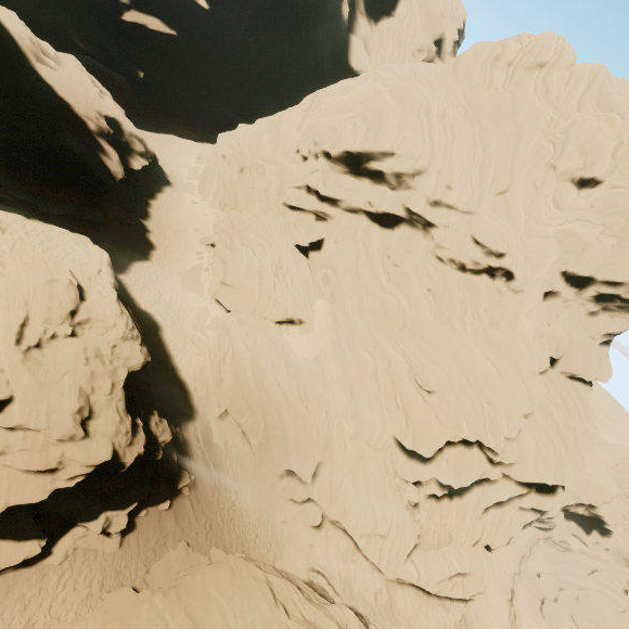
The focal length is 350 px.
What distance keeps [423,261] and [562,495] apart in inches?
957

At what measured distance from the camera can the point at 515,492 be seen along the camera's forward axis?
3066 cm

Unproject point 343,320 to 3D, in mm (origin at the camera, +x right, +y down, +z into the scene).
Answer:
(2649, 547, 32336)

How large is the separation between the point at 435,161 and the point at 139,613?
36541mm

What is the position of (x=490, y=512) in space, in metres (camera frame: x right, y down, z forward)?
(16.14, 18.14, 32.27)

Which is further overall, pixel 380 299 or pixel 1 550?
pixel 380 299

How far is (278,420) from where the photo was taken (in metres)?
25.2

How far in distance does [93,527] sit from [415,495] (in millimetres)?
22890

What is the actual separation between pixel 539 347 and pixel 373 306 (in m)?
15.8

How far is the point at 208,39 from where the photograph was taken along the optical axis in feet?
177

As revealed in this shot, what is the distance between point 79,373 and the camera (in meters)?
16.0

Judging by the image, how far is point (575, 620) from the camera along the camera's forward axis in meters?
38.5

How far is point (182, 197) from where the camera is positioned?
40.6 m

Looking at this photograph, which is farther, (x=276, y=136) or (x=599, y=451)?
(x=599, y=451)

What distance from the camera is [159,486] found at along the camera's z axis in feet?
66.3

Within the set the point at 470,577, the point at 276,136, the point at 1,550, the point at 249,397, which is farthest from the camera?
the point at 276,136

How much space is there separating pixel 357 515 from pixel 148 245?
95.0ft

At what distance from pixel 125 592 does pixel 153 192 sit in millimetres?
35208

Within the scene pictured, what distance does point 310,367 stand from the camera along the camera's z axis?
92.9ft

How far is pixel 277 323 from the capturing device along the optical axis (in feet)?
99.5

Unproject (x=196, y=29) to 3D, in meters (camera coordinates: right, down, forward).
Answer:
(-18.00, -43.49, 52.30)

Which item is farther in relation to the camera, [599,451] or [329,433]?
[599,451]

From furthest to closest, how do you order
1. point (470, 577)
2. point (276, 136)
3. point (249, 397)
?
1. point (276, 136)
2. point (470, 577)
3. point (249, 397)
